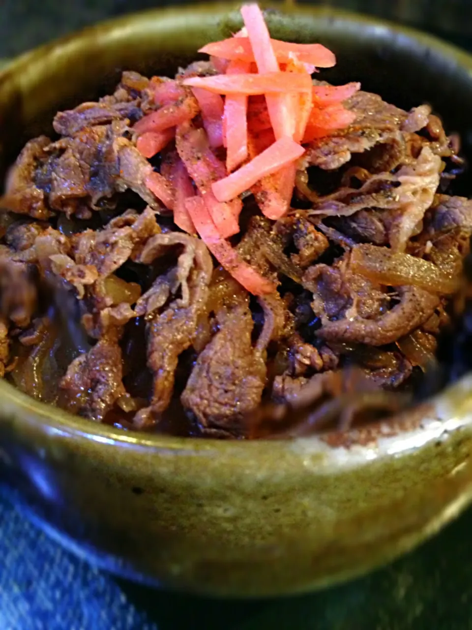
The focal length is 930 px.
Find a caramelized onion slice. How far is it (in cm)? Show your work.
Pixel: (401, 269)
Edges: (350, 256), (458, 285)
Apparent span = √((458 - 350)² + (285 - 256)²) = 112 px
Physical span ≈ 3.0 cm
Distance = focal length · physical span / apparent span = 930 · 3.0 / 112 = 24.9 cm
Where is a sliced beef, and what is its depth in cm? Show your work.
Pixel: (172, 314)
Edges: (153, 423), (185, 234)
Apparent span = √((185 - 153)² + (423 - 234)²) = 192 px
Physical span ≈ 5.0 cm
Distance = focal length · physical span / apparent span = 930 · 5.0 / 192 = 24.2 cm
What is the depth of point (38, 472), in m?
0.211
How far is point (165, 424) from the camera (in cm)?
24.0
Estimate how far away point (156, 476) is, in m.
0.201
